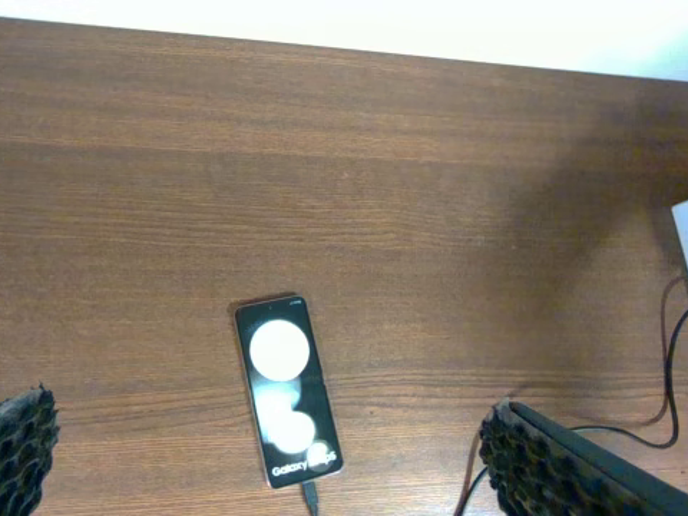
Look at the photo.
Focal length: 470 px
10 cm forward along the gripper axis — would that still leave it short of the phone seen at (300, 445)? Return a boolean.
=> True
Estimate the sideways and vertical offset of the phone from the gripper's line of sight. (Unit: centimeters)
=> Right by 1.8 cm, down by 26.6 cm.
